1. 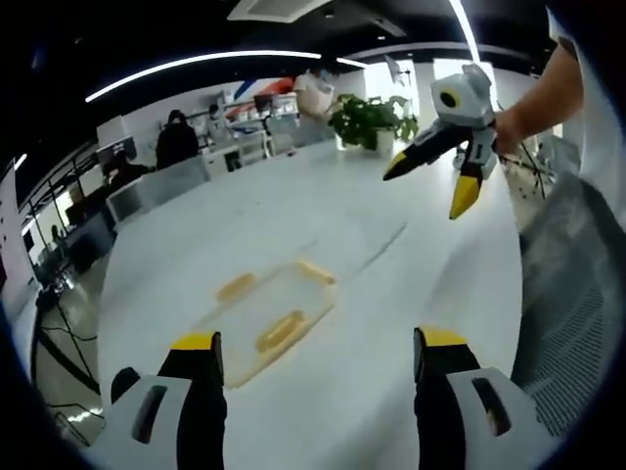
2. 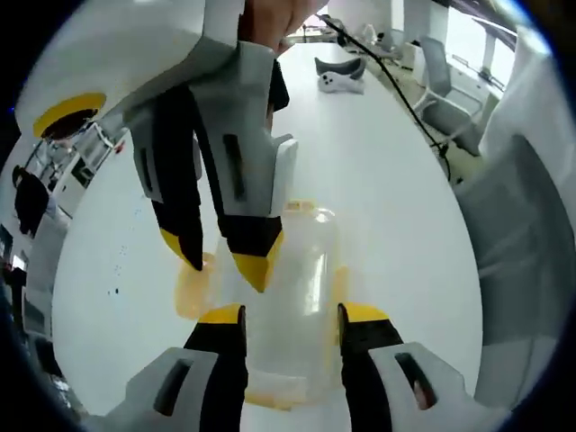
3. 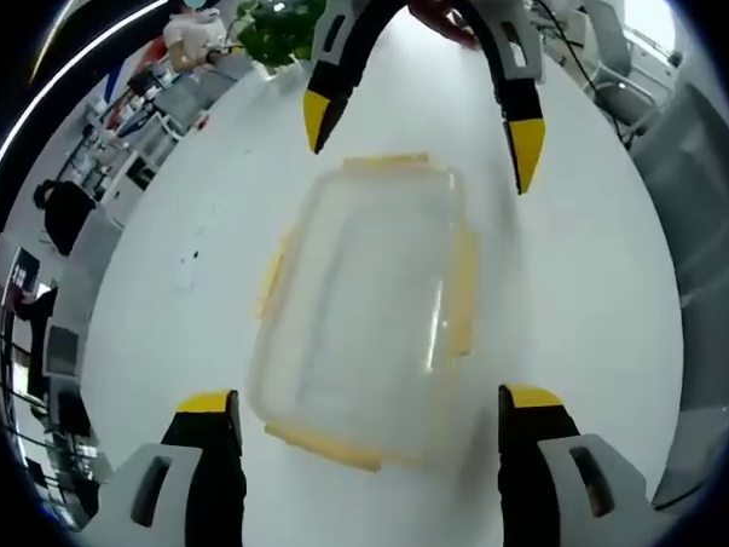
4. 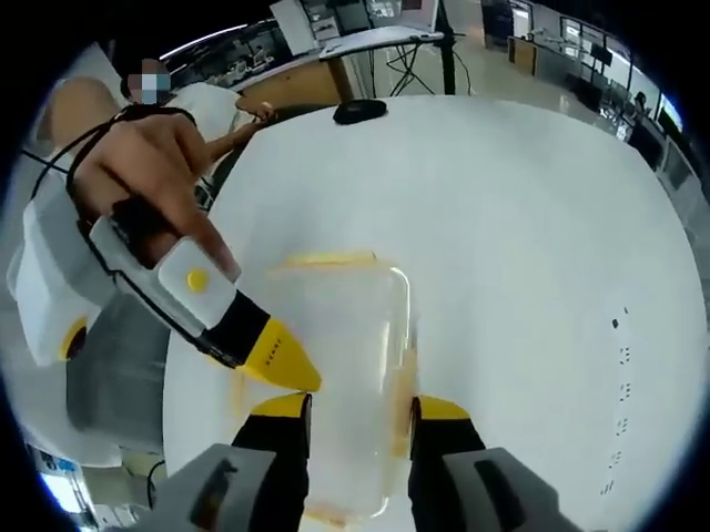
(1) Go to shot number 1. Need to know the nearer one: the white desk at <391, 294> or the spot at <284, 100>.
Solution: The white desk at <391, 294>
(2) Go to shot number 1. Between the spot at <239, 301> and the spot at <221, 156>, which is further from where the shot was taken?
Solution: The spot at <221, 156>
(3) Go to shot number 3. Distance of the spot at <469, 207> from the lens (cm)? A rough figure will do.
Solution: 21 centimeters
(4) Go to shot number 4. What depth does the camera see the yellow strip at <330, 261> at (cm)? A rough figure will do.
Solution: 24 centimeters
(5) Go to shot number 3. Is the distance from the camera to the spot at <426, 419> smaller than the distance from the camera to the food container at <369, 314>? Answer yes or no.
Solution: Yes
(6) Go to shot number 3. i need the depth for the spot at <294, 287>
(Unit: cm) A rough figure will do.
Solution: 23 centimeters
